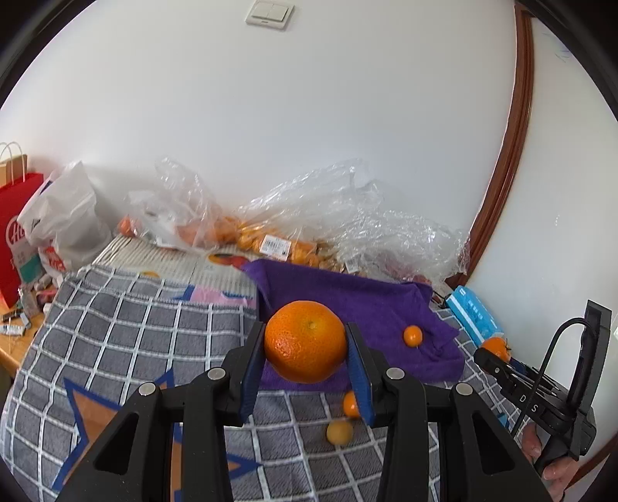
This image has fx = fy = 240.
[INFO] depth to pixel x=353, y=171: 40 cm.
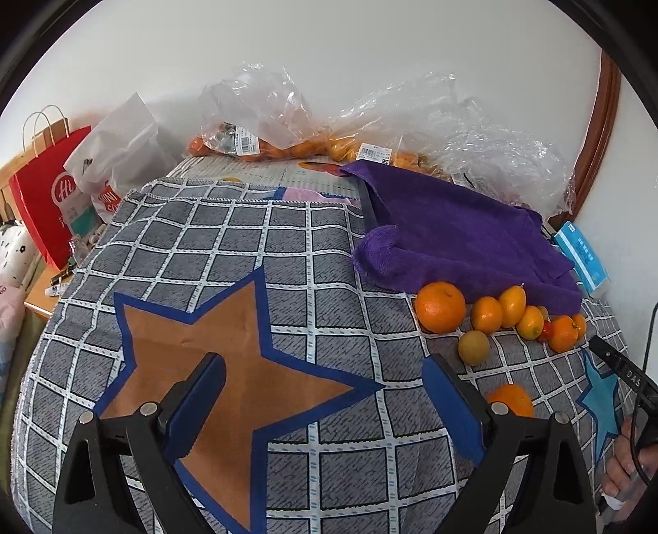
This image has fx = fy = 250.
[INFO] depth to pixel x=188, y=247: 20 cm.
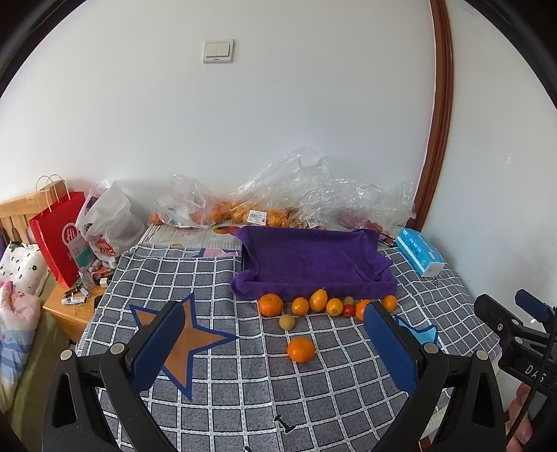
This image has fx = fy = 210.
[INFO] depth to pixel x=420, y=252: 48 cm.
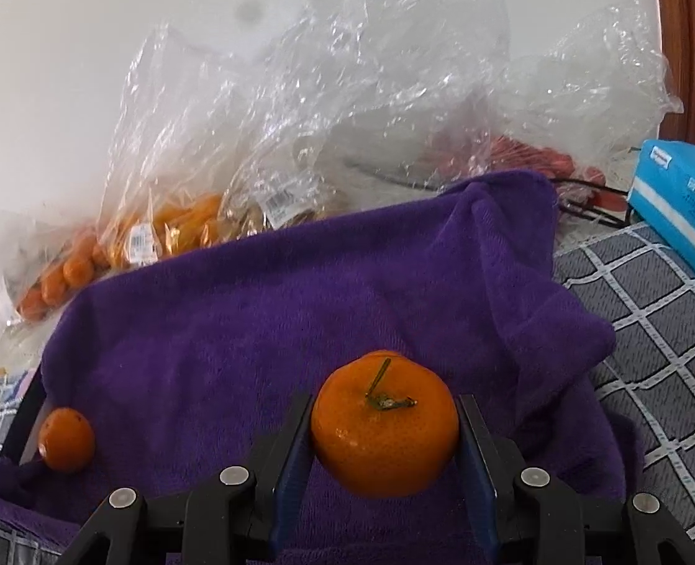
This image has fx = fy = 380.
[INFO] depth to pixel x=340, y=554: 9 cm.
